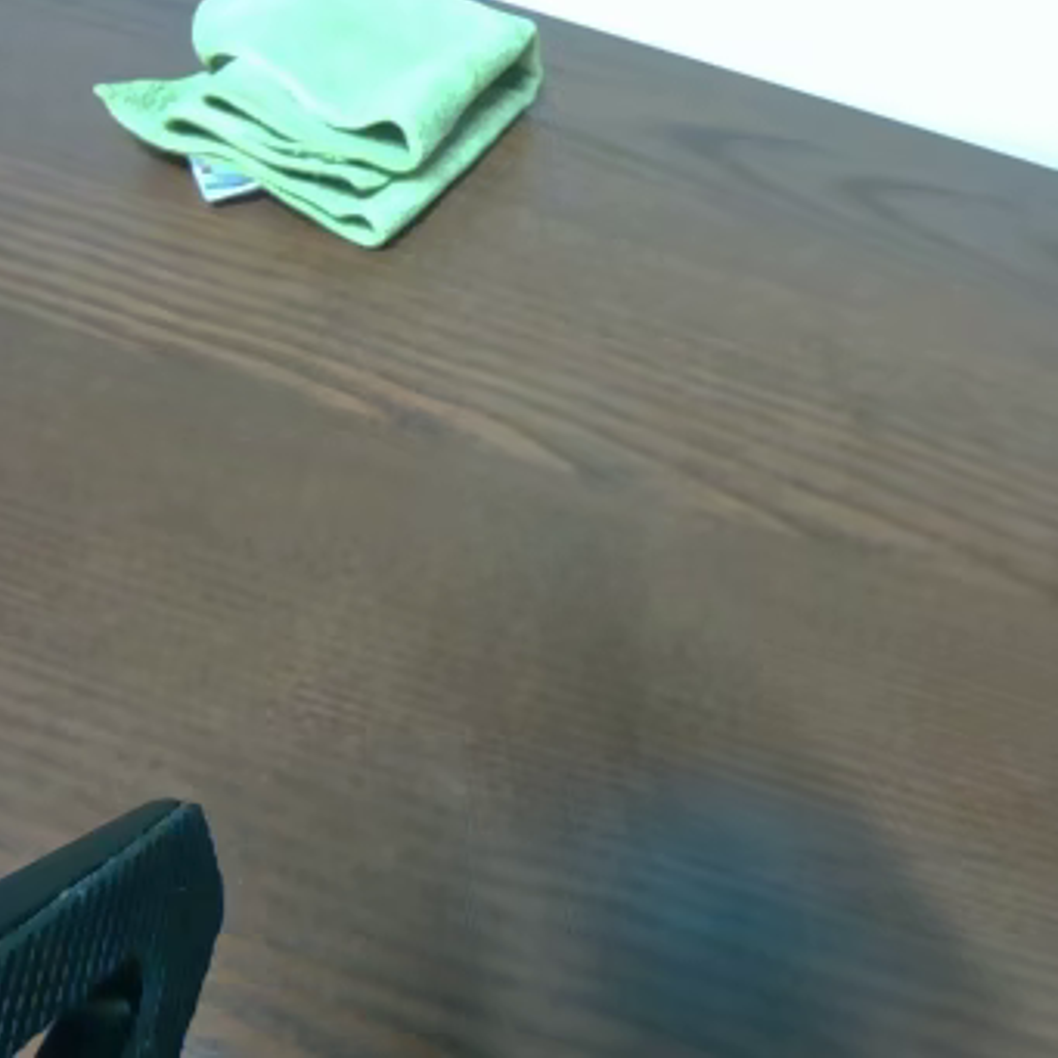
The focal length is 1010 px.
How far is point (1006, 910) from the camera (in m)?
0.250
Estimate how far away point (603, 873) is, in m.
0.232
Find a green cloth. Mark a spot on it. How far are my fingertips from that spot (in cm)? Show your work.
Where the fingertips would meet: at (662, 860), depth: about 9.5 cm
Green cloth: at (364, 82), depth: about 38.8 cm
Ahead = object depth - fingertip depth = 38.8 - 9.5 = 29.3 cm
Right of the fingertips: about -11.8 cm
Down from the fingertips: about -19.7 cm
Total distance = sqrt(ahead^2 + right^2 + down^2) = sqrt(29.3^2 + (-11.8)^2 + (-19.7)^2) = 37.2 cm
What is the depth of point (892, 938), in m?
0.237
